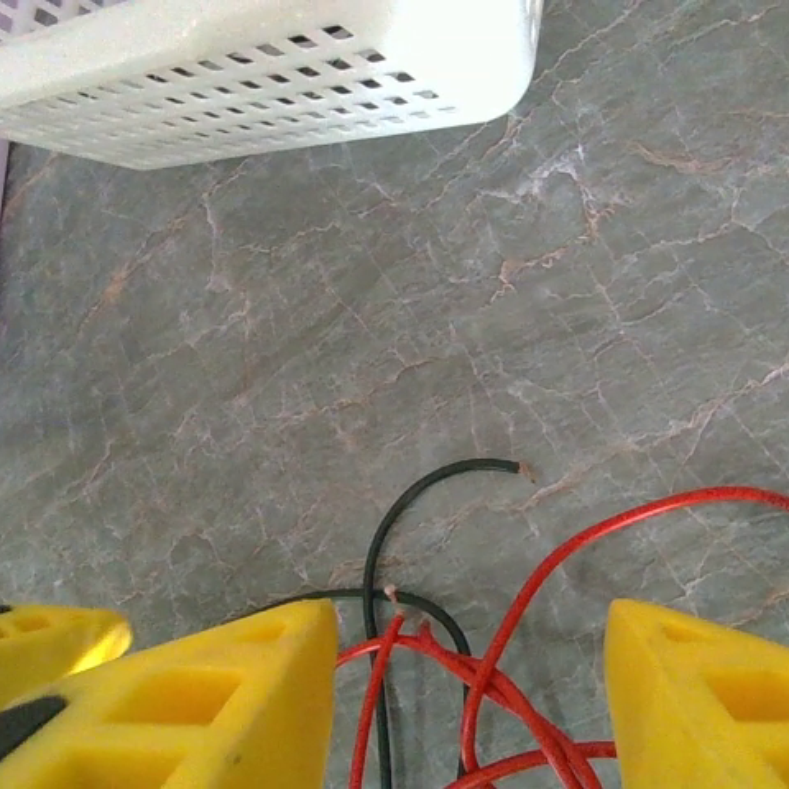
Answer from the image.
**Tool tip moves 20 cm along its heading. Still short of the white basket at pixel column 406, row 73 afterwards?
(A) Yes
(B) No**
B

**If the gripper were to line up with the white basket at pixel column 406, row 73, would it shift left or right?
(A) left
(B) right**
A

**To aim at the white basket at pixel column 406, row 73, must I shift up or down in what my camera sees?
(A) down
(B) up**
B

